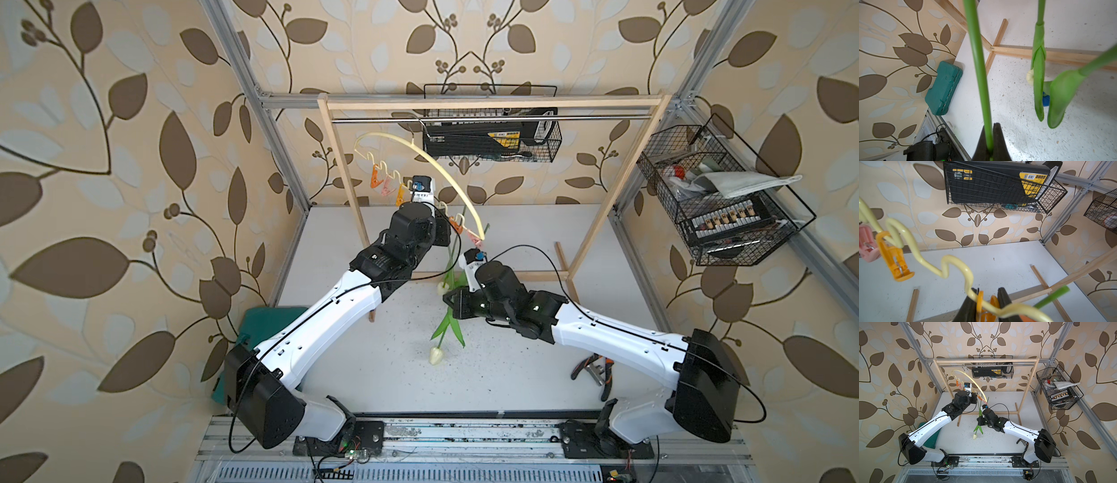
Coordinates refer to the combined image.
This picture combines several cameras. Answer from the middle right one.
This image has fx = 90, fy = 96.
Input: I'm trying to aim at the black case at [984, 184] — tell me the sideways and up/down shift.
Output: 0.7 centimetres left and 10.4 centimetres up.
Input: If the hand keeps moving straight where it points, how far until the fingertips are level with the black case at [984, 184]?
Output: Something like 18.7 centimetres.
